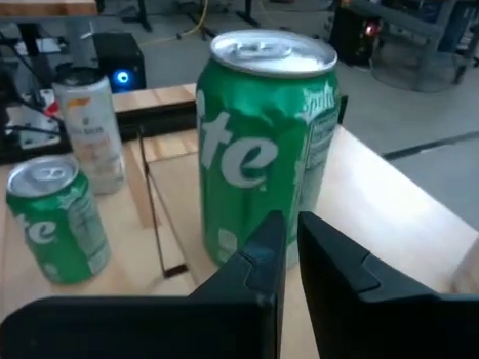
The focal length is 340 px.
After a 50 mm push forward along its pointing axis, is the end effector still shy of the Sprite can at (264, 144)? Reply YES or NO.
NO.
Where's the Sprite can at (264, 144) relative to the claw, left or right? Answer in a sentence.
Relative to the gripper, the Sprite can at (264, 144) is on the left.
